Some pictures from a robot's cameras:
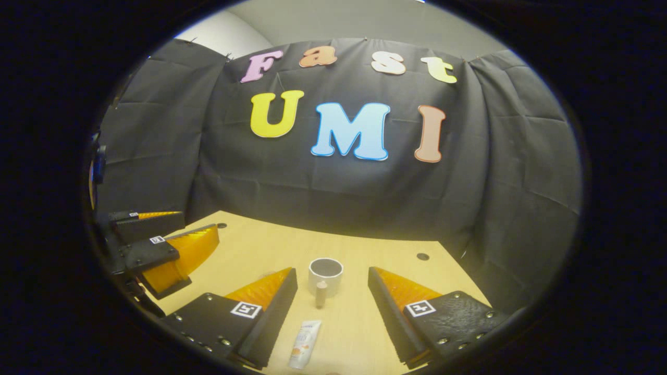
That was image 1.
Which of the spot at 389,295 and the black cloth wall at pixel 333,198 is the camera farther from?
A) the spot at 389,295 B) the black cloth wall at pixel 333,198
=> B
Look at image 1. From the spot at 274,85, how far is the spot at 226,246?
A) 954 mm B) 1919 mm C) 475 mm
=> A
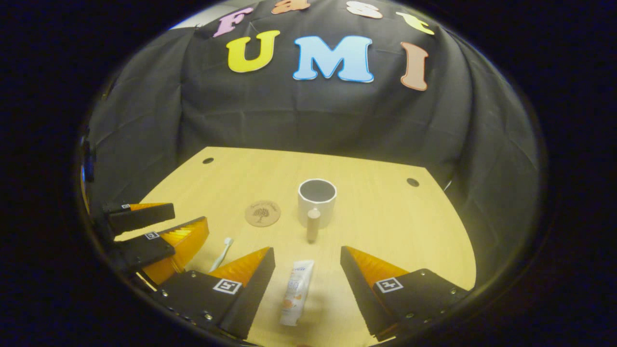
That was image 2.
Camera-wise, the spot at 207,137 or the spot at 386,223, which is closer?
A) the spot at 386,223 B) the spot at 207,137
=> A
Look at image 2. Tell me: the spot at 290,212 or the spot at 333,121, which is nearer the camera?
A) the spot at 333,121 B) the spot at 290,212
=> B
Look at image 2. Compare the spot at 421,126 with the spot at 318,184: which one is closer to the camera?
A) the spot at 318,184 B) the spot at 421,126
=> A
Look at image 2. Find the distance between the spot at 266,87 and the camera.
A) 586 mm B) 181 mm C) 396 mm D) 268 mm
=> A
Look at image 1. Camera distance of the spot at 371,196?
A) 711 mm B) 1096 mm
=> A
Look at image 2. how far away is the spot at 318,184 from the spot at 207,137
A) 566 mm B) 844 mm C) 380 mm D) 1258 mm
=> B
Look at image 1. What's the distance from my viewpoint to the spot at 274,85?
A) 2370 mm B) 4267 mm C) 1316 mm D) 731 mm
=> D
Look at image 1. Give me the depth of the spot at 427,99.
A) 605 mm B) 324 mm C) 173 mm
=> A
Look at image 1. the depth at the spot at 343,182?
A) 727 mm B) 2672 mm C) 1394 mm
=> A
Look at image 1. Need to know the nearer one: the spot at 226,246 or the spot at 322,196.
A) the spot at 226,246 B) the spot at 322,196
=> A
